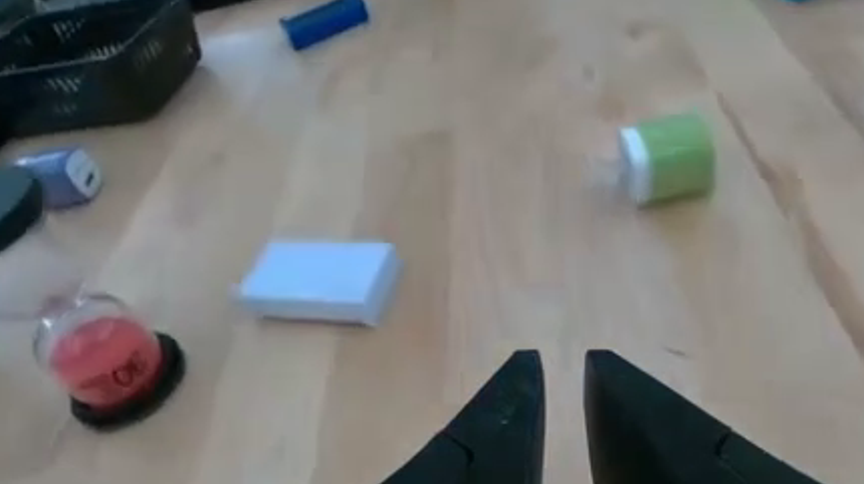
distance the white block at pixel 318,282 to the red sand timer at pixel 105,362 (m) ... 0.083
